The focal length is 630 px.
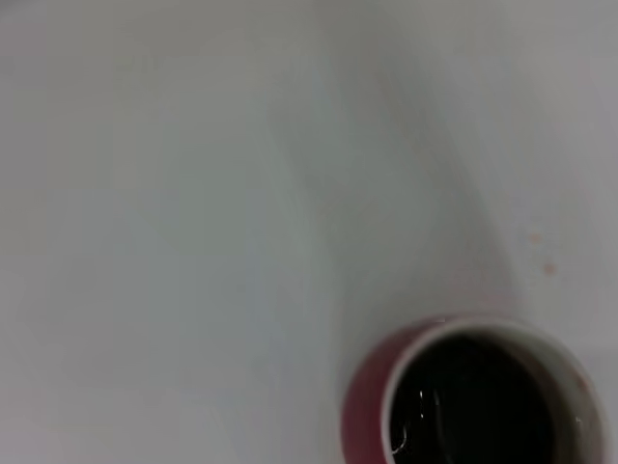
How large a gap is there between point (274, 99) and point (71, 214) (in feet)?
0.382

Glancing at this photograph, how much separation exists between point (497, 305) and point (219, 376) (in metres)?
0.138

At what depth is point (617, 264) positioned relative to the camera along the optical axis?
0.317 m

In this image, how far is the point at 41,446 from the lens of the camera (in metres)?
0.277

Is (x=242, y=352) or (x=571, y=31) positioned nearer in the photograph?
(x=242, y=352)

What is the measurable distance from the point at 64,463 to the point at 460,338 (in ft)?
0.594

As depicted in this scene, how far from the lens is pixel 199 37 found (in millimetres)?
336

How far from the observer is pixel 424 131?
1.083 feet

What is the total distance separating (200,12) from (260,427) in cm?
21.6

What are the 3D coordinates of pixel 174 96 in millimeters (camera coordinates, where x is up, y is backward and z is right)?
(70, -326, -69)

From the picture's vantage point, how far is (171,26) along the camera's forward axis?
337 millimetres

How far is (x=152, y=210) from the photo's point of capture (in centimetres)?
31.0

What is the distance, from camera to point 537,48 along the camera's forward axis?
34.8 cm

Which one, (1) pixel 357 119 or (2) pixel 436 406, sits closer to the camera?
(2) pixel 436 406

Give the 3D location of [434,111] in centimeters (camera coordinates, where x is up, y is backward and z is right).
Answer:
(6.4, -33.4, 6.7)

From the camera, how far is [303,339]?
0.297 metres

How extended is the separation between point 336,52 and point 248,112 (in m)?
0.059

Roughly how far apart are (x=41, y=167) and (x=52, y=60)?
0.058 metres

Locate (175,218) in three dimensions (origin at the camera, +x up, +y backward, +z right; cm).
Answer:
(0.7, -30.9, -6.5)

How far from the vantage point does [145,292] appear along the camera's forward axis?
0.299 m
